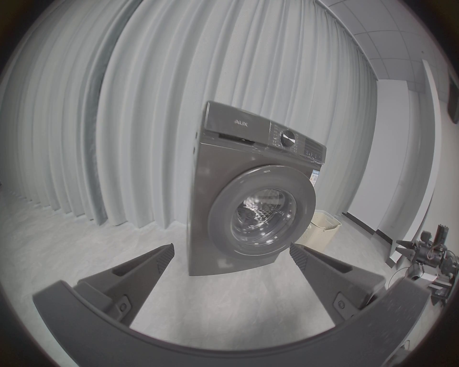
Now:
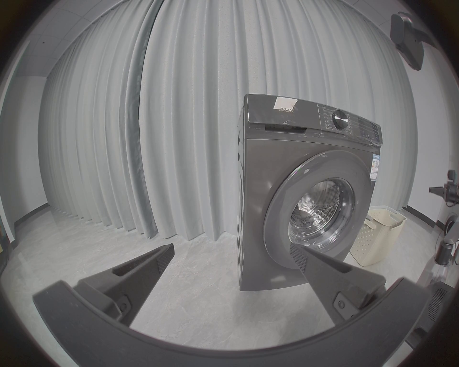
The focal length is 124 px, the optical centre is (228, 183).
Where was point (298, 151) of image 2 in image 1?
[244, 160]
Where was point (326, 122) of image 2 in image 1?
[274, 139]
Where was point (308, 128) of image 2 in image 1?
[256, 142]
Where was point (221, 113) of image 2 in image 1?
[184, 104]
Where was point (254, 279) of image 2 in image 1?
[201, 266]
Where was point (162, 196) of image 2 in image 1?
[114, 181]
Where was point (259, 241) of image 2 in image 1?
[204, 231]
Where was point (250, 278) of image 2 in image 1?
[198, 264]
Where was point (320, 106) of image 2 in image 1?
[273, 124]
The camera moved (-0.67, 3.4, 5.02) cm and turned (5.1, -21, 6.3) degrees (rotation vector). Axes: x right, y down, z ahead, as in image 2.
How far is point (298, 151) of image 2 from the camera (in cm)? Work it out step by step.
Match in image 1: (244, 160)
Lens distortion: too large to triangulate
Estimated depth ≈ 31.2 cm
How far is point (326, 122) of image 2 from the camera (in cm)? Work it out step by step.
Match in image 1: (274, 139)
Lens distortion: too large to triangulate
Estimated depth ≈ 27.7 cm
